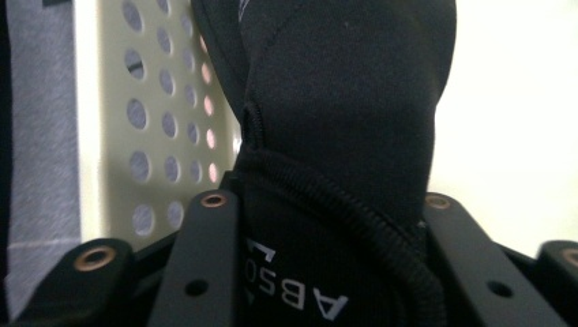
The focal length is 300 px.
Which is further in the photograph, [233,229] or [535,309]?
[233,229]

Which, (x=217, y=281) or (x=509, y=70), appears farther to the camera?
(x=509, y=70)

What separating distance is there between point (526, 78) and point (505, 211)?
0.203ft

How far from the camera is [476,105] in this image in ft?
0.445

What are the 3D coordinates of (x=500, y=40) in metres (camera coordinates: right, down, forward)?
(0.098, -0.057, 0.136)

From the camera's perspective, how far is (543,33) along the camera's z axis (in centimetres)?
13.4

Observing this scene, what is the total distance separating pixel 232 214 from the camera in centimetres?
7.7

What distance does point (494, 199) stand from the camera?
13.2 cm

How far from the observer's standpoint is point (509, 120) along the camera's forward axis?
0.133 m

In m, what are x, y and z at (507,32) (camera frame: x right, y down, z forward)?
(0.101, -0.061, 0.136)

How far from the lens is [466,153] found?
13.4cm

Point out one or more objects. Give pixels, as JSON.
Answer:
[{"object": "black glove", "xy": [341, 136]}]

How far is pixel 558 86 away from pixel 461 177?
0.194ft

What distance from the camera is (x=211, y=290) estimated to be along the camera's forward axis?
55 mm

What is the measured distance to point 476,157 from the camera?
0.134 metres

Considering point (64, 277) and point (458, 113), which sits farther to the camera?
point (458, 113)

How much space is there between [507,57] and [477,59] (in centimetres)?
1.3
